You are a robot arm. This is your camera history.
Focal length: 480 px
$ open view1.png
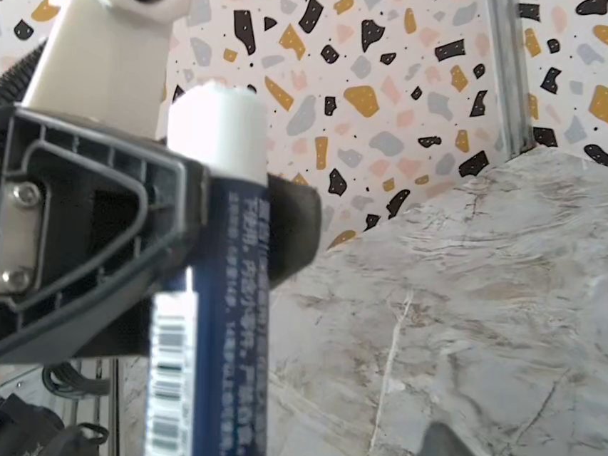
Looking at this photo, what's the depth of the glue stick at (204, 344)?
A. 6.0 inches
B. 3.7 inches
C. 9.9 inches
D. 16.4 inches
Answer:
B
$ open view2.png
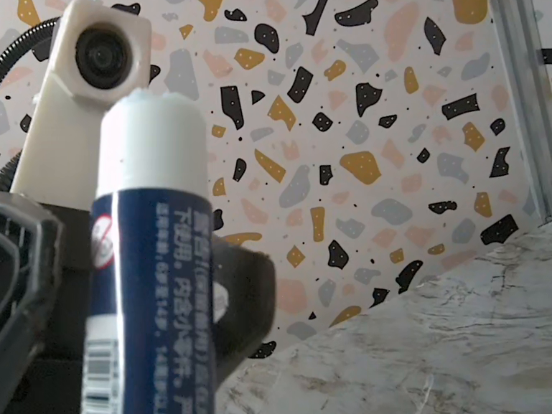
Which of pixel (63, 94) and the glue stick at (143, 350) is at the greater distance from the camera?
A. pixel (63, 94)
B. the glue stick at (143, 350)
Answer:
A
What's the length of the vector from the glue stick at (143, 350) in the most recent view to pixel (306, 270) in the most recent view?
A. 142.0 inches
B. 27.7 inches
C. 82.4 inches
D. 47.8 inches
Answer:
B
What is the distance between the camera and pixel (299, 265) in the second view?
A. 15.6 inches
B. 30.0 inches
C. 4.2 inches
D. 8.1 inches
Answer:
B
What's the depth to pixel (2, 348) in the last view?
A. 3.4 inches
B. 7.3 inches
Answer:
A
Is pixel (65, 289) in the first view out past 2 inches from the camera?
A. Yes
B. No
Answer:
A
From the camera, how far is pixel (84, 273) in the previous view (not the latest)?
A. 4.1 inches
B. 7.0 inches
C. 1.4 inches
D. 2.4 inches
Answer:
A
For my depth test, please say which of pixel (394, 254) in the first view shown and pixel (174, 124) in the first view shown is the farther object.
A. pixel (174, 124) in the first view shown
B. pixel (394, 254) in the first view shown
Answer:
B
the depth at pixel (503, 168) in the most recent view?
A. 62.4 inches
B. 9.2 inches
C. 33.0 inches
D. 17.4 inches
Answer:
C
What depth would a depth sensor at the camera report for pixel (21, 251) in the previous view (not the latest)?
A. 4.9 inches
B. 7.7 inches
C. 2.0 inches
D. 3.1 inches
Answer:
A
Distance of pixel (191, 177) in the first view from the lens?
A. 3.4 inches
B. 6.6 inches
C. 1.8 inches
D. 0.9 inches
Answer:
A
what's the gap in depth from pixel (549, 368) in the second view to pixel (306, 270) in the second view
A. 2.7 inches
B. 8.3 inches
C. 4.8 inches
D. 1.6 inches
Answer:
B
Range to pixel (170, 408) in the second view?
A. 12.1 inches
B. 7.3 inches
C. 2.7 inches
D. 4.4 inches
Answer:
C
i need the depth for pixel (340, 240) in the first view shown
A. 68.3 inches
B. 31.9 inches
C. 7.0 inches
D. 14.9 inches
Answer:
B
